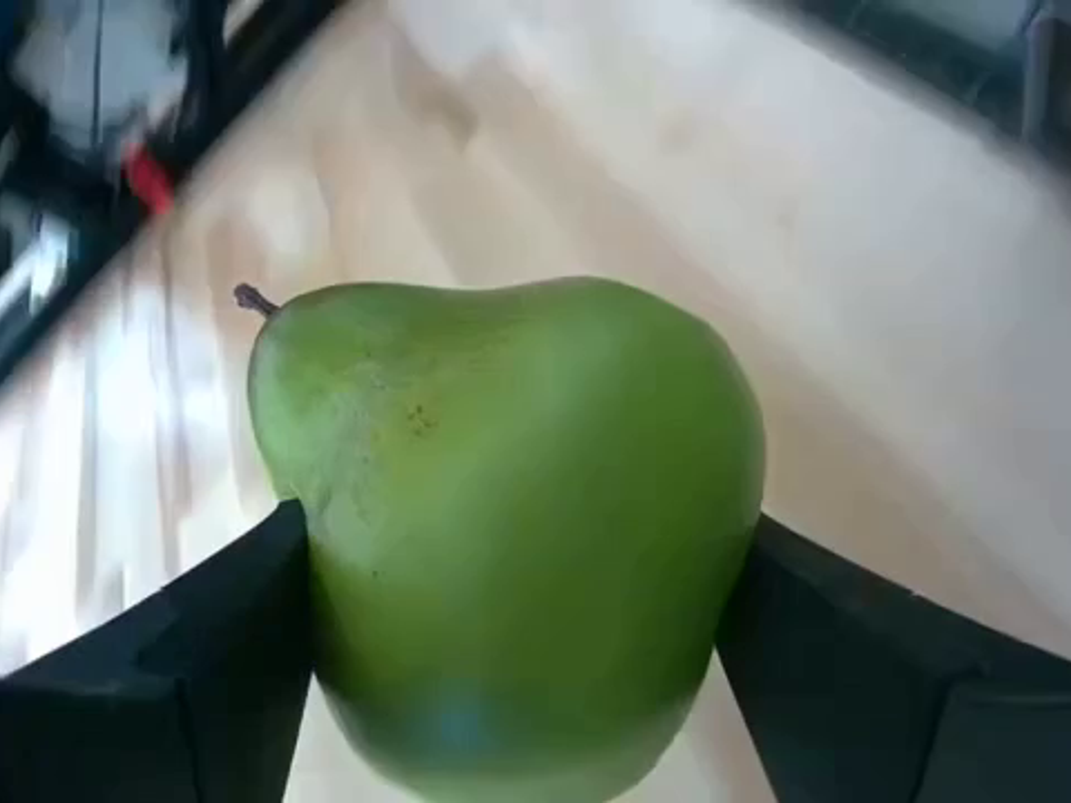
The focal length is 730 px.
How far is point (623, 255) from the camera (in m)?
0.249
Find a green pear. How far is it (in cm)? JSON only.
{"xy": [509, 431], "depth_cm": 8.4}
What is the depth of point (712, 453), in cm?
8.7
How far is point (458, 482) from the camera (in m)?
0.083
